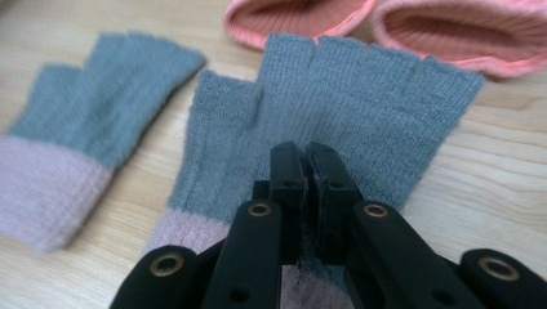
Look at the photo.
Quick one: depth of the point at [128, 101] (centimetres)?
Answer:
Close to 18.0 centimetres.
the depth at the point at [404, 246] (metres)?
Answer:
Estimated at 0.059 metres.
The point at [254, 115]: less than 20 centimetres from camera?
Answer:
yes
